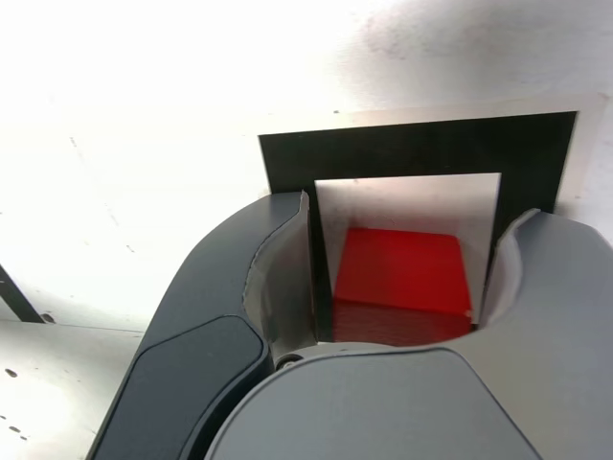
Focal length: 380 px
Prompt: Tell me whether point (321, 250) is closer to the camera than point (50, 432). Write 1 for yes and 0 for no.
Response: 1

Prompt: Which is farther away in this picture, point (229, 375) or point (488, 198)? Tell me briefly.
Response: It's point (488, 198).

Prompt: In this picture, how far from the camera is point (408, 328)? [cm] Tell me briefly.
Response: 11.3 centimeters.

Prompt: What distance is point (556, 151) from the camera at? [cm] Tell me briefly.
Response: The camera is 11.3 centimeters from point (556, 151).

Prompt: How far does point (501, 182) lie from the point of view of this shot? [cm] Tell me briefly.
Response: Depth: 12.1 centimeters.

